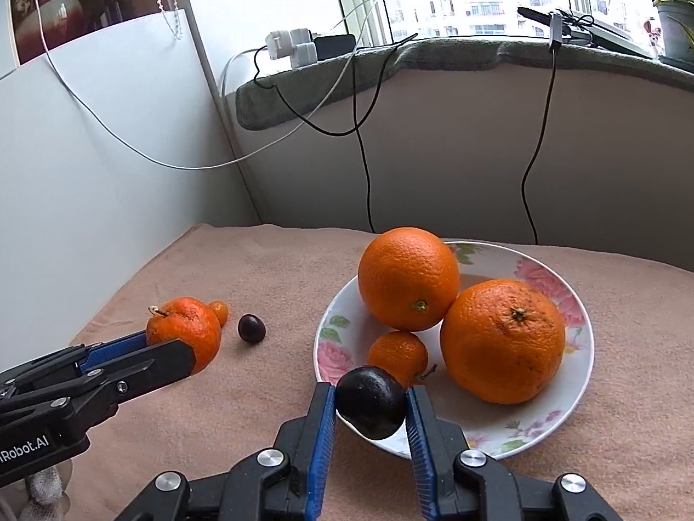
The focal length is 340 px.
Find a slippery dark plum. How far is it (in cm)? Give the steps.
Pixel: (370, 409)
Edges: (343, 374), (399, 428)
Span in pixels = sqrt((399 - 343)^2 + (428 - 374)^2) = 78 px
Actual span: about 2.7 cm
Distance from the camera = focal length * actual span / span in pixels = 340 * 2.7 / 78 = 11.8 cm
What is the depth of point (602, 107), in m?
0.265
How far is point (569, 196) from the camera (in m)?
0.357
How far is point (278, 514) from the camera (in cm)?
6.4
